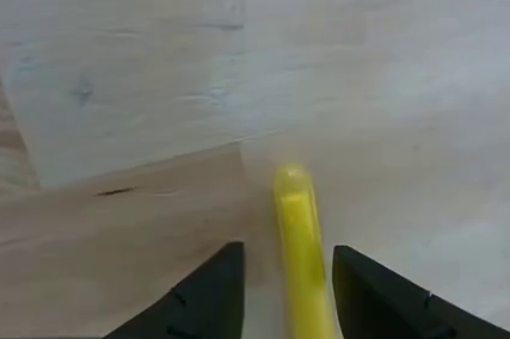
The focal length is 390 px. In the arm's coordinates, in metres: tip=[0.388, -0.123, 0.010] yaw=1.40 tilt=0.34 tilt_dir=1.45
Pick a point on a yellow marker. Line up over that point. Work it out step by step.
Yellow marker: at (312, 326)
Going straight down, the gripper lands at: (288, 260)
Gap right in the picture ~ 0.005 m
Gap up in the picture ~ -0.018 m
Picture right, in the arm's axes = (cos(yaw), sin(yaw)) = (cos(1.40), sin(1.40)) = (0.170, 0.985)
Picture up, in the arm's axes = (-sin(yaw), cos(yaw)) = (-0.985, 0.170)
Move = gap right * picture right + gap up * picture up = 0.005 * (0.170, 0.985) + (-0.018) * (-0.985, 0.170) = (0.019, 0.002) m
Goal = tip + move = (0.388, -0.123) + (0.019, 0.002) = (0.407, -0.121) m
Distance to move = sqrt(0.019**2 + 0.002**2) = 0.019 m
Lined up to begin with (within 0.02 m)? 0.019 < 0.02, so yes
